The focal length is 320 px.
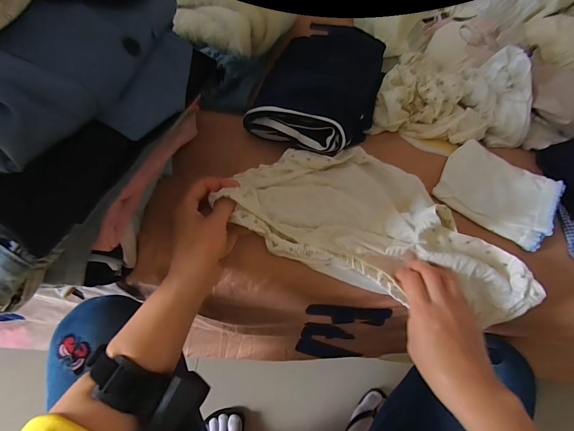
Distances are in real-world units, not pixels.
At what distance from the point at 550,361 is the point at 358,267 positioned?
1.222 feet

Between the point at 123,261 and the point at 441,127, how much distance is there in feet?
1.526

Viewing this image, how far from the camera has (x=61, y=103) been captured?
0.218 metres

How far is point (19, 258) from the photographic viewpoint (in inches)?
10.02

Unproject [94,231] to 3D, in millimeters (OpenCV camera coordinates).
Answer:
(-179, 15, 299)

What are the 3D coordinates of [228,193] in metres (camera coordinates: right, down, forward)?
(-0.070, -0.026, 0.383)

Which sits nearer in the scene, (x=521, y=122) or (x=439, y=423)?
(x=439, y=423)

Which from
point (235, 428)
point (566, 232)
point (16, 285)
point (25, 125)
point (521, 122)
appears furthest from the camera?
point (235, 428)

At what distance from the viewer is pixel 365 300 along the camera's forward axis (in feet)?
1.330

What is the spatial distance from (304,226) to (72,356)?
0.922 ft

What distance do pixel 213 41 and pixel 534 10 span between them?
1.918ft

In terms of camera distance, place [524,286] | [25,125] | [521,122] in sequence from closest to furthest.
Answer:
1. [25,125]
2. [524,286]
3. [521,122]

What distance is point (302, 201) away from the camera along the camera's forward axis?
41.1 centimetres

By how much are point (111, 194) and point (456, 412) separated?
376 mm

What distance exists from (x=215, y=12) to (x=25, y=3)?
324 mm

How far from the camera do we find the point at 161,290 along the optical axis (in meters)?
0.310

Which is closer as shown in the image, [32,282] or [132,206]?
[32,282]

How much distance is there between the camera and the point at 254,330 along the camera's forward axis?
538 mm

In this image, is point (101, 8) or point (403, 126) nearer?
point (101, 8)

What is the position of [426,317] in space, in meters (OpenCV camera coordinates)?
(0.142, 0.104, 0.327)

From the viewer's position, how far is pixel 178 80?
1.016 ft

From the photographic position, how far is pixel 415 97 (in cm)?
49.2

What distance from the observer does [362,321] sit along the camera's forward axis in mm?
449
